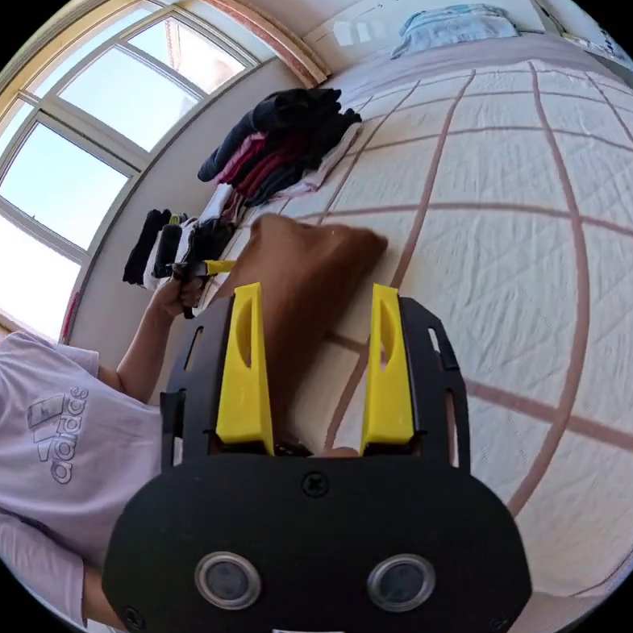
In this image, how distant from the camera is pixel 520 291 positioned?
125mm

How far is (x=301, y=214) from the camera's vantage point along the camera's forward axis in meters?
0.383

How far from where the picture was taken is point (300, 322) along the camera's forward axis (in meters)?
0.212

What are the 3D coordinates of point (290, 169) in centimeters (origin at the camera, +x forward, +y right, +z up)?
(37.8, -5.1, 28.1)

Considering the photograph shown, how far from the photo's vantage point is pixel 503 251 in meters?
0.143

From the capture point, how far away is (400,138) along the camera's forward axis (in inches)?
11.84

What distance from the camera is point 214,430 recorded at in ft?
0.200

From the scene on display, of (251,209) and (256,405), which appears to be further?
(251,209)

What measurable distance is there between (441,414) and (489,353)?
10.3 centimetres

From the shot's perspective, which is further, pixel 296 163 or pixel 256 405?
pixel 296 163

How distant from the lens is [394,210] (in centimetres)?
24.1

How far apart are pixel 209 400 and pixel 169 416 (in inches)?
0.66

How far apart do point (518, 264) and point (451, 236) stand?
68mm

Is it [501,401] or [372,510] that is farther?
[501,401]

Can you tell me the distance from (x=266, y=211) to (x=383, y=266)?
410mm

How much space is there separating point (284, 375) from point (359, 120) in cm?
55.2

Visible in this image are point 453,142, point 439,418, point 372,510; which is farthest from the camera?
point 453,142

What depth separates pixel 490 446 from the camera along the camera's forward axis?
0.339ft

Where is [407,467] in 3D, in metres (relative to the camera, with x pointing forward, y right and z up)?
(0.046, 0.023, -0.038)

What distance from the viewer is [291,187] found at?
1.395 ft

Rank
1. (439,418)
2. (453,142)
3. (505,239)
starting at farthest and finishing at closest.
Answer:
(453,142), (505,239), (439,418)

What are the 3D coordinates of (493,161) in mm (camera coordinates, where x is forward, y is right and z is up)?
(173, 203, 179)

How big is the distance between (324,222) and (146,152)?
1457 mm
